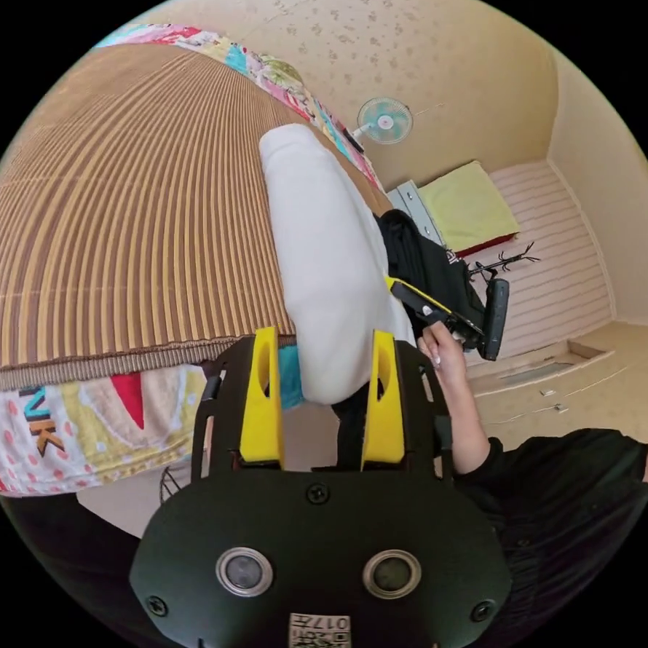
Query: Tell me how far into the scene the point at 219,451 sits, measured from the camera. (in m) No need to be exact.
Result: Around 0.06m
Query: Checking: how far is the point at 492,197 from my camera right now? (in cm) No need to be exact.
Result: Around 164cm
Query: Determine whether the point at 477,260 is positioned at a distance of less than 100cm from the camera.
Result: No
